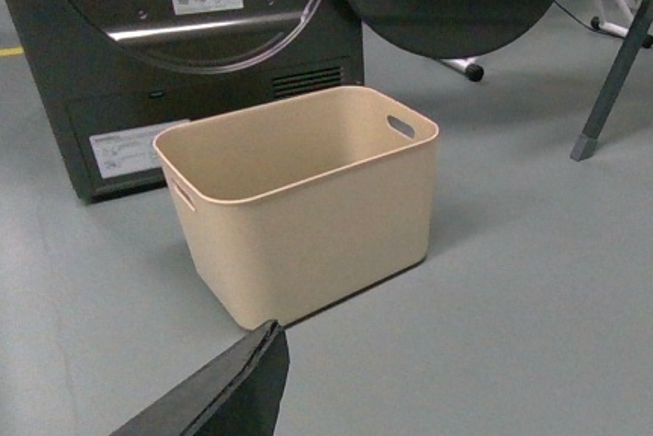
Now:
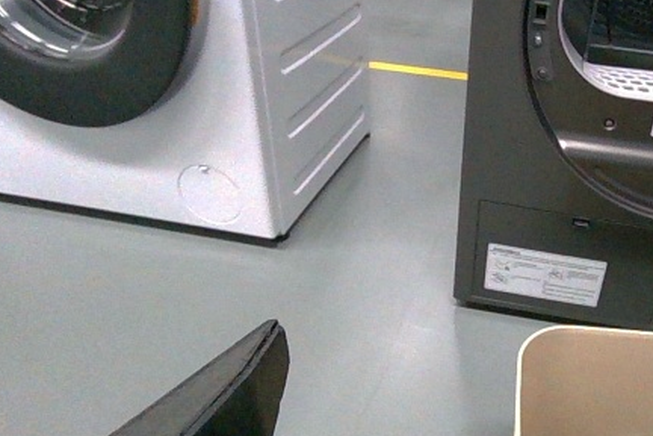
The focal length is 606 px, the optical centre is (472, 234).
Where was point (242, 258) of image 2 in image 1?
hidden
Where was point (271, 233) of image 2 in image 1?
hidden
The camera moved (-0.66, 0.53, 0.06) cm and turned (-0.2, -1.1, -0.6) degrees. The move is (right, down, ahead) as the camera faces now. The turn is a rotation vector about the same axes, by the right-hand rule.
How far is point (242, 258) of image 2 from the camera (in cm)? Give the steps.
Match in image 1: hidden, so can't triangulate
Depth ≈ 108.2 cm
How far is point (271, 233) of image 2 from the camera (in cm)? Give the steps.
Match in image 1: hidden, so can't triangulate
Depth ≈ 104.8 cm
